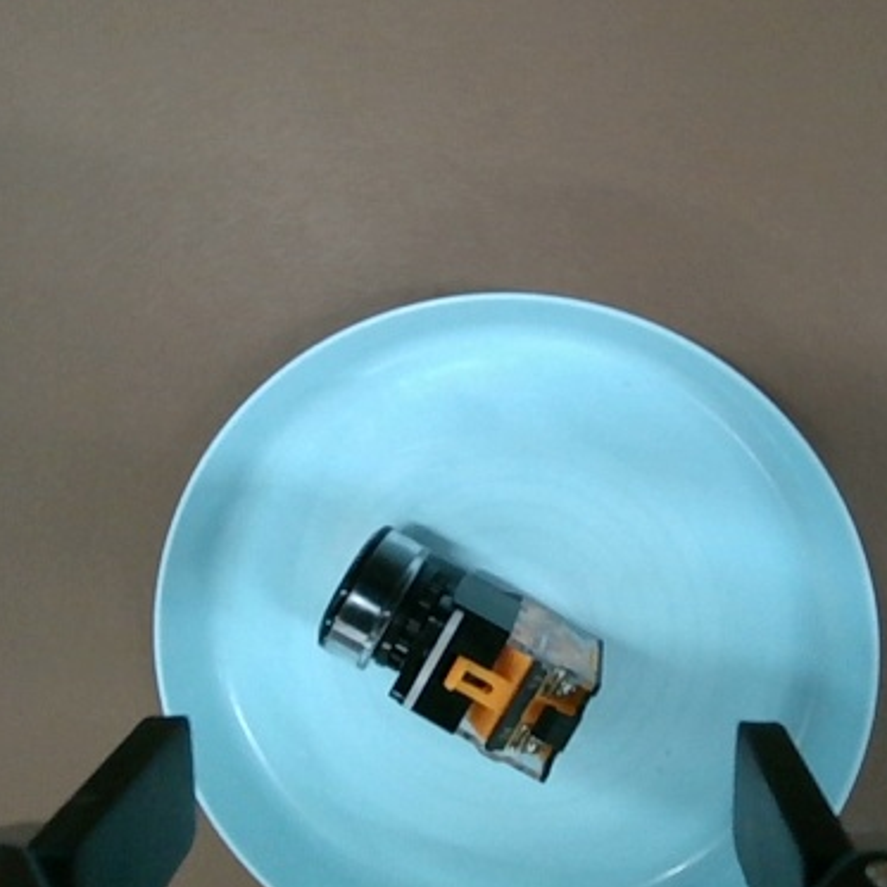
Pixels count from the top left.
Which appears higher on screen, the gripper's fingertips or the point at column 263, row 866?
the gripper's fingertips
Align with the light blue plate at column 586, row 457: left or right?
right
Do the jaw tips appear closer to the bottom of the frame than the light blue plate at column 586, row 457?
yes
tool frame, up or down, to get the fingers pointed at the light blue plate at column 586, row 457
up
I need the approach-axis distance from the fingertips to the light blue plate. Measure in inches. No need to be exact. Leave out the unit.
3
